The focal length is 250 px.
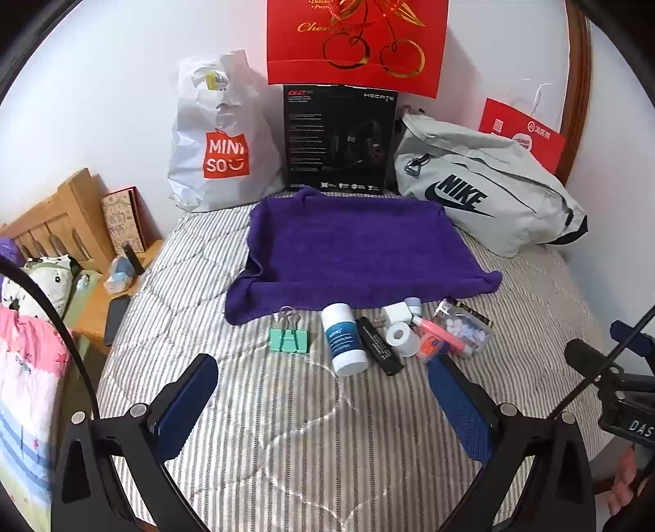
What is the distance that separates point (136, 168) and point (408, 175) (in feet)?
2.38

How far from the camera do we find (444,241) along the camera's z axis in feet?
1.30

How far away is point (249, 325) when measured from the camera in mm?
297

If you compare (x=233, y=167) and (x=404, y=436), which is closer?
(x=404, y=436)

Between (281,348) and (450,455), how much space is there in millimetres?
223

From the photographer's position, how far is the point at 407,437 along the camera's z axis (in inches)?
8.18

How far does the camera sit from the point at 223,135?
1.107 ft

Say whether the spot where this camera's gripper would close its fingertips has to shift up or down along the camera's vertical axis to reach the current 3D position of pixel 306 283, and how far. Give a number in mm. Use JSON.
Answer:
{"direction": "up", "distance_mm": 35}

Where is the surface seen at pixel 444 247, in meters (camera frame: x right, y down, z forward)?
(0.207, -0.062, 0.392)

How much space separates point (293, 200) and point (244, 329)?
243 mm

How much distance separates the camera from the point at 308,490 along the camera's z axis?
174mm

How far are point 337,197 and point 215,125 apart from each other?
0.815ft

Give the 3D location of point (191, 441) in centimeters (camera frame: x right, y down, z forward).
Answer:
(-13.7, 16.3, 19.6)

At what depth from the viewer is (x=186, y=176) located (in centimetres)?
39.9

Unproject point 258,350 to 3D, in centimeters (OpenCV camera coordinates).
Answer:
(-7.5, 7.6, 27.6)

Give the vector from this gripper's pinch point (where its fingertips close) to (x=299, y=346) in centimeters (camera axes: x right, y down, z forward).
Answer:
(-2.7, 3.4, 14.3)

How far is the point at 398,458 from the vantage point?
0.637ft

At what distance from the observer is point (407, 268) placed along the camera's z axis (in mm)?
361

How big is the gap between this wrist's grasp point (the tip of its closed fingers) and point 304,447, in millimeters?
143

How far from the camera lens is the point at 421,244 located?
0.40m

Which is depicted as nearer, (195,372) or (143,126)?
(195,372)

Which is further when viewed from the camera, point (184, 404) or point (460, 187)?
point (460, 187)

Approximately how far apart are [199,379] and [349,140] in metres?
0.47

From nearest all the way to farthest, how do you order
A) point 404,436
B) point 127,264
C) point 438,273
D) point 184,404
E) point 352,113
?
point 184,404 < point 404,436 < point 438,273 < point 352,113 < point 127,264

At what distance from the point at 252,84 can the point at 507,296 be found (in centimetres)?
55.1

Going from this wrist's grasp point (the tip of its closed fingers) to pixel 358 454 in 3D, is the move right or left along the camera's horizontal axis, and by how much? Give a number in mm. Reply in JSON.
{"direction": "right", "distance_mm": 34}

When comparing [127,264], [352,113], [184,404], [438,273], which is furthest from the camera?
[127,264]
